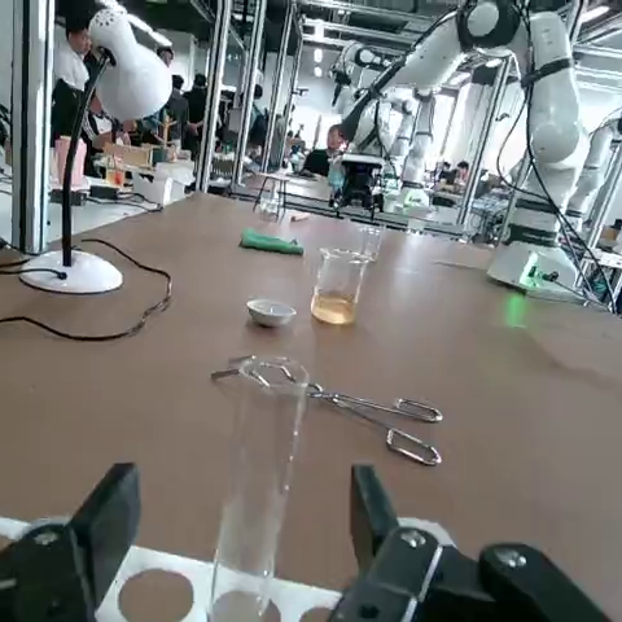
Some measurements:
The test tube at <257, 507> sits 24 millimeters from the gripper's fingertips.
